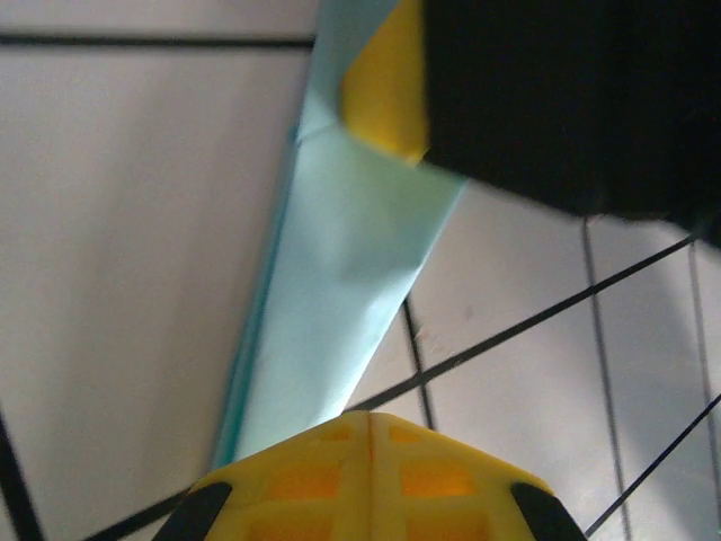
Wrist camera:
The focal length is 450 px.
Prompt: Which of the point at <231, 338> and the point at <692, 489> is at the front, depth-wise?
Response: point at <231, 338>

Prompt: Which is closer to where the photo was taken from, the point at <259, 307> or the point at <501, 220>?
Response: point at <259, 307>

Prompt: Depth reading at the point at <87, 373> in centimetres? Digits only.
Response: 9.1

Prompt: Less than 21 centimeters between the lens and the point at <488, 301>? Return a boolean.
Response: True

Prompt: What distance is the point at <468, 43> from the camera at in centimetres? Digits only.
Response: 8.3

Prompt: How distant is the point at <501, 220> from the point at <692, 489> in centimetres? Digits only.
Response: 21.0

